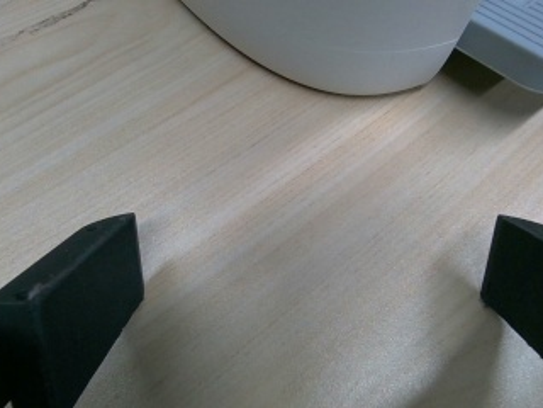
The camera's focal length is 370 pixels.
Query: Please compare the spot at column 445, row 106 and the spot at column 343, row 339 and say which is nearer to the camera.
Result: the spot at column 343, row 339
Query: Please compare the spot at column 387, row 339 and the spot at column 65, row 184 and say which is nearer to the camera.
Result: the spot at column 387, row 339
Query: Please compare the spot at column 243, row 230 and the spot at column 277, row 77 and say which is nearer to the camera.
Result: the spot at column 243, row 230
